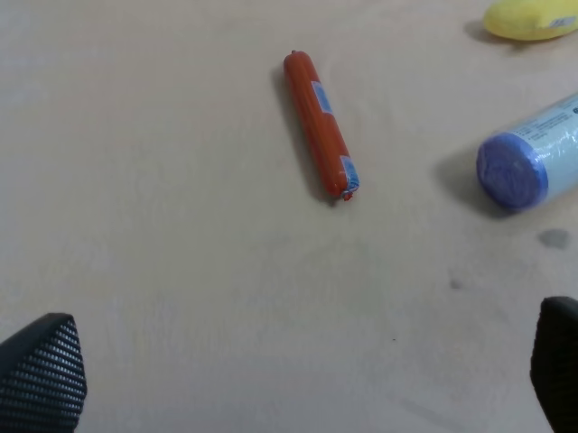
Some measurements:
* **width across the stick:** 0.028 m
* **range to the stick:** 0.456 m
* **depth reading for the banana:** 0.529 m
